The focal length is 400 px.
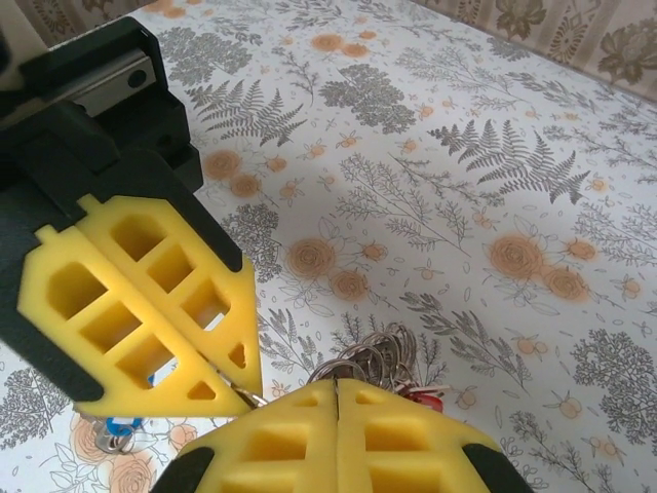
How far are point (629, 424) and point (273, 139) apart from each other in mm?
384

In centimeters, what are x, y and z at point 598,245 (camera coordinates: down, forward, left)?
(0.0, 33.9, -22.8)

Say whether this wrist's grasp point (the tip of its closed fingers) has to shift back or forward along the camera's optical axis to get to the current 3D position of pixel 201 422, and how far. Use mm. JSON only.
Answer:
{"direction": "forward", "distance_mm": 181}

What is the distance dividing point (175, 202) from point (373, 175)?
0.31m

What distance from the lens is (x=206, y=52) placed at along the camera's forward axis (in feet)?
1.70

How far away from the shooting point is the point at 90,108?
0.11 m

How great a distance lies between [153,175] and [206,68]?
1.525 ft

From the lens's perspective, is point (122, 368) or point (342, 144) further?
point (342, 144)

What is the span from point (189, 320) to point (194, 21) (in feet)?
1.96

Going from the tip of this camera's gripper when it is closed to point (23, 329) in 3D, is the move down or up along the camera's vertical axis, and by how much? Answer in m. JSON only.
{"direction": "up", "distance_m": 0.018}

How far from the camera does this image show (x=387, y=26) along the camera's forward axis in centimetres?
53.8

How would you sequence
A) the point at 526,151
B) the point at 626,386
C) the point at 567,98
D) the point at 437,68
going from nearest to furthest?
1. the point at 626,386
2. the point at 526,151
3. the point at 567,98
4. the point at 437,68

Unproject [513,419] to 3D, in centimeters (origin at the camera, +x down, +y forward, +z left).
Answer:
(11.7, 26.7, -12.3)

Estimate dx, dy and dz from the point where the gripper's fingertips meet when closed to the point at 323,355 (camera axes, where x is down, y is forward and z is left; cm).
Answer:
(4.5, 20.3, 0.7)

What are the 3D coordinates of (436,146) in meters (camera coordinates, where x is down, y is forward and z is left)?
(-0.102, 0.410, -0.108)

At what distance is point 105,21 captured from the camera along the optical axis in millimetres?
640

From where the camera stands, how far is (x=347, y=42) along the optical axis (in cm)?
51.9

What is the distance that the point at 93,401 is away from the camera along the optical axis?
0.09m

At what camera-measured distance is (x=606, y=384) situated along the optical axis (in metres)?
0.28

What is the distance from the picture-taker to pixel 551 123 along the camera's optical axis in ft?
1.39

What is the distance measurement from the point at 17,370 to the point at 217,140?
0.882 ft

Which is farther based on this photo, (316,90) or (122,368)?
(316,90)

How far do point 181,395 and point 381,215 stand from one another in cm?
28.9

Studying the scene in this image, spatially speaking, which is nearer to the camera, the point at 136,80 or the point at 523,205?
the point at 136,80

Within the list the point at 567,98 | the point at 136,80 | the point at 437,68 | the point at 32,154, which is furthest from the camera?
the point at 437,68

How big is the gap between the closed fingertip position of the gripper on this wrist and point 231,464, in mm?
38

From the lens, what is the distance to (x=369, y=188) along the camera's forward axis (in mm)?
383
